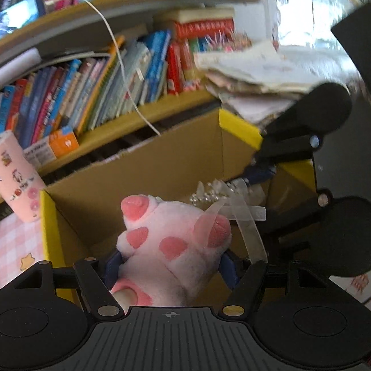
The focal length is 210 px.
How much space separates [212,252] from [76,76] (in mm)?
442

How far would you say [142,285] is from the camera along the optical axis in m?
0.11

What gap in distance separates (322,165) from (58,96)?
0.47 meters

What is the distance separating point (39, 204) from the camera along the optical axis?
31.2 centimetres

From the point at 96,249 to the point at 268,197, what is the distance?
0.23 m

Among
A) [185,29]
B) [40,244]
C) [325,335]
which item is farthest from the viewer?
[185,29]

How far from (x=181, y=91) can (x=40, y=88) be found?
1.160 feet

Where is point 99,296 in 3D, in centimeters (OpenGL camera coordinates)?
(-3.0, -3.8, -6.2)

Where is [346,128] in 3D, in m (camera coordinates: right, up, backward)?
(0.099, 0.037, -0.101)

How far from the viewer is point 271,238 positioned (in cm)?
13.5

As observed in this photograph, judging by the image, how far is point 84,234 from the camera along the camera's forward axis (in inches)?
9.68

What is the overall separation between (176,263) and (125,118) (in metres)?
0.43

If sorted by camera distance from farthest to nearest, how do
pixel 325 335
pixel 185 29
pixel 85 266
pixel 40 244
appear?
pixel 185 29
pixel 40 244
pixel 85 266
pixel 325 335

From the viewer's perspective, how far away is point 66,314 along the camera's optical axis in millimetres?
50

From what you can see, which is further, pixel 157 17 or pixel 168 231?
pixel 157 17

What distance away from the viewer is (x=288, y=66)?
0.46 m

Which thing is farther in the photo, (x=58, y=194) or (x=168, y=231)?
(x=58, y=194)

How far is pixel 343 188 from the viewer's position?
0.10m

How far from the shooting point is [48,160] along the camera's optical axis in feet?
1.23

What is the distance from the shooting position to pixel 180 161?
26.6 centimetres

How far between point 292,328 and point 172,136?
0.727 feet

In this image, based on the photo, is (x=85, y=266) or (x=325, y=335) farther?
(x=85, y=266)

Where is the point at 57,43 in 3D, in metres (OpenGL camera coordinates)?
(-0.286, 0.336, -0.347)
